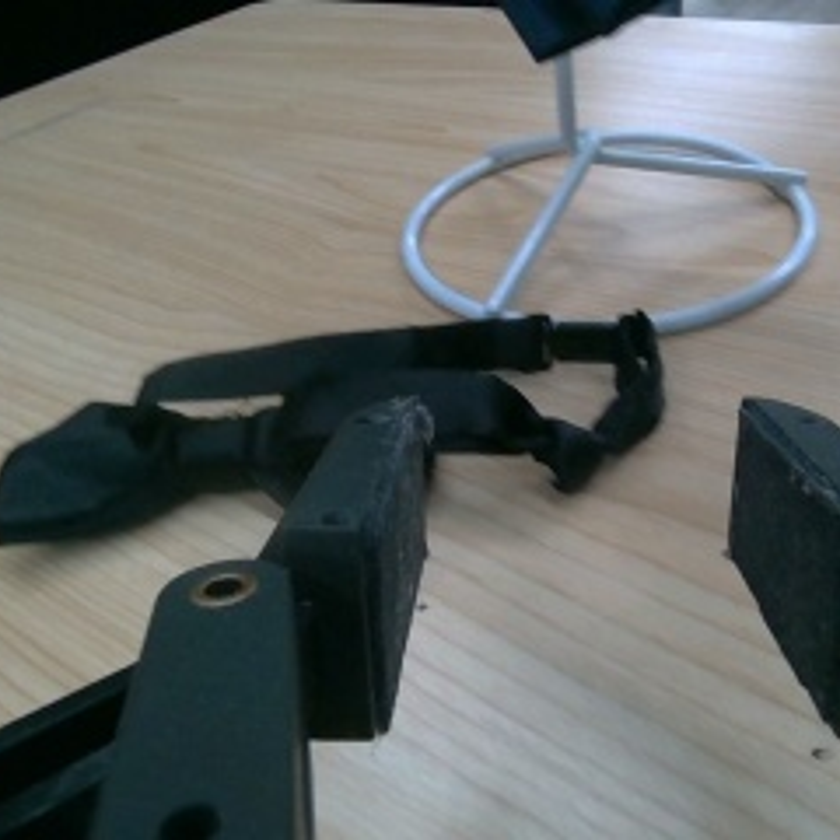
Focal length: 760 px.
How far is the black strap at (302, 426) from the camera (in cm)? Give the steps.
Physical size: about 14.9 cm
Edge pixels: (12, 453), (664, 394)
Size in pixels = sqrt((664 - 12)^2 + (453 - 394)^2) = 655 px
Distance from the camera = focal length * physical size / size in pixels = 760 * 14.9 / 655 = 17.3 cm
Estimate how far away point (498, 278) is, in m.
0.240
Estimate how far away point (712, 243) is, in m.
0.243
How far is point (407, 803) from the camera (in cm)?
12.3
